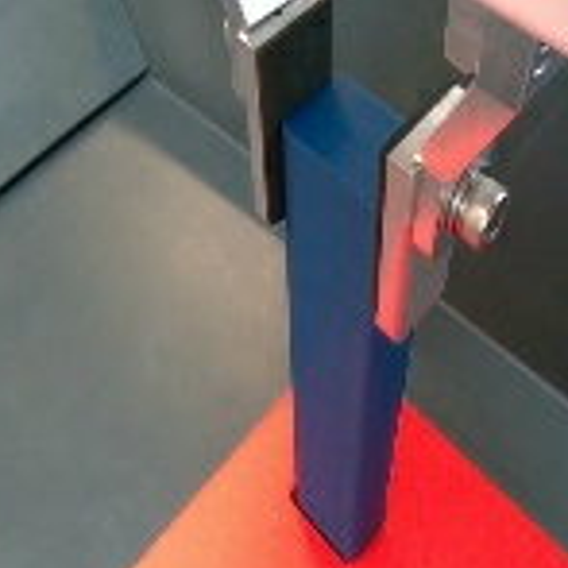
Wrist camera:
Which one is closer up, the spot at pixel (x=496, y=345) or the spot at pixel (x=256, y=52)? the spot at pixel (x=256, y=52)
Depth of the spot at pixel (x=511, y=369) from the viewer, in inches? approx. 12.8 inches
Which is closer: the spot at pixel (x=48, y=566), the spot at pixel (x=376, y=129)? the spot at pixel (x=376, y=129)
